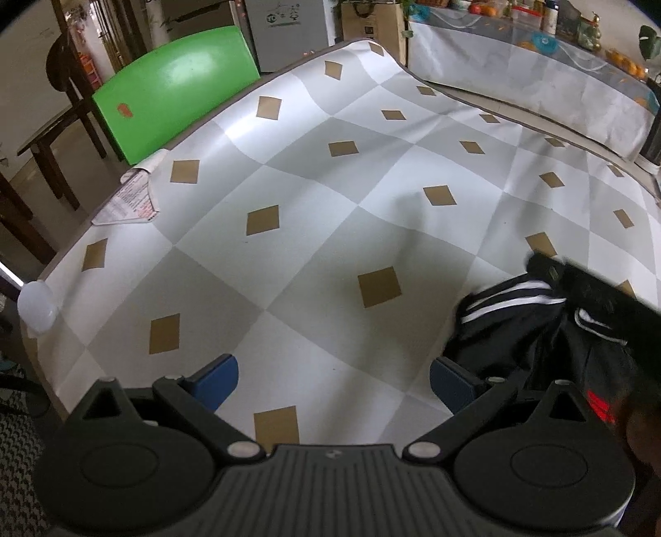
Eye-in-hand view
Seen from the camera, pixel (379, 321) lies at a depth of 31.4 cm.
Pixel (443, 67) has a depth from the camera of 109.9 cm.
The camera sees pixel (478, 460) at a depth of 5.4 cm.
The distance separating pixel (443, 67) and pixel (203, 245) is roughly 139.5 cm.
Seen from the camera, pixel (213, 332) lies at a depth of 31.6 cm.
